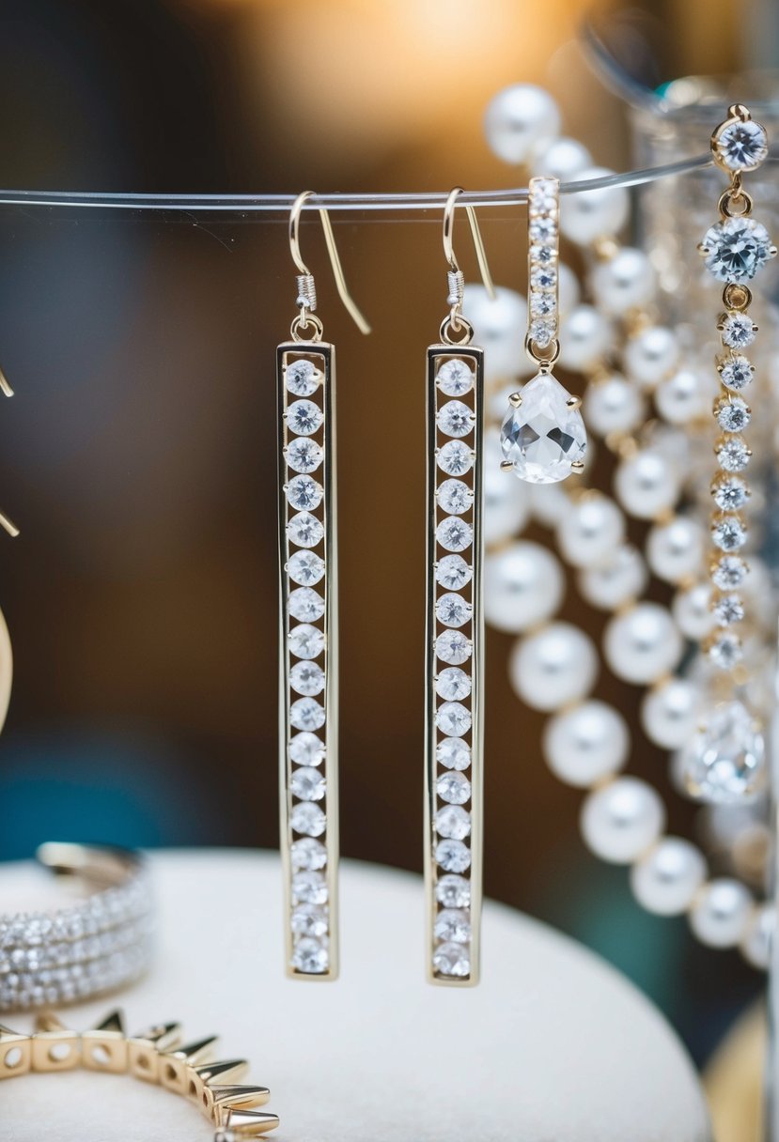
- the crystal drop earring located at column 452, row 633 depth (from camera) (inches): 5.7
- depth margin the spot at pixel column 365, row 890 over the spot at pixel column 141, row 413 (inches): 1.7
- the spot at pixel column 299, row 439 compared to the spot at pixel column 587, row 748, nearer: spot at pixel column 299, row 439
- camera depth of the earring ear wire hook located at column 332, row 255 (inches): 5.6
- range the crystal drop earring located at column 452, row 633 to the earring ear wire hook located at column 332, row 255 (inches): 1.3
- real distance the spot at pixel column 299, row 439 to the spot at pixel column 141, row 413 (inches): 0.7
